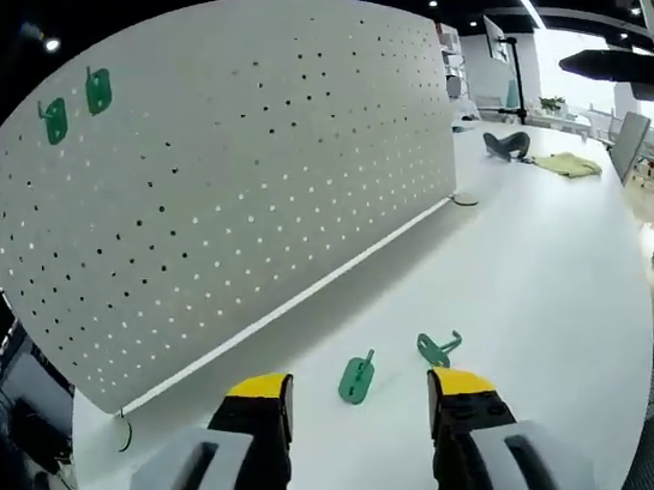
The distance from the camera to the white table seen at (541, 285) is 217 millimeters.
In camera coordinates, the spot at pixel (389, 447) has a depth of 142 millimeters.
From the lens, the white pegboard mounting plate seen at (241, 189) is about 236 millimeters away.
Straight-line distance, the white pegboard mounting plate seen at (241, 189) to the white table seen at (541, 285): 351 millimeters.
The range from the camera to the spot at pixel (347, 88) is 261 millimeters.
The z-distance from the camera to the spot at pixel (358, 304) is 287 millimeters.
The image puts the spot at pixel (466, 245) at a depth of 324 millimeters.
